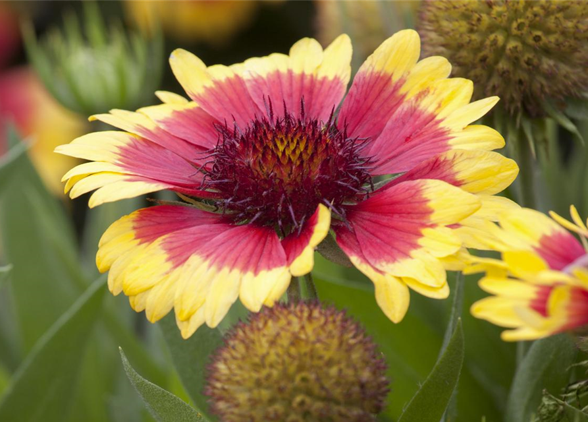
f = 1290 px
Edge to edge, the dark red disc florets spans 26mm.
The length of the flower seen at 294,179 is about 70mm.
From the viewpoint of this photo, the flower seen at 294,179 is 208mm away.
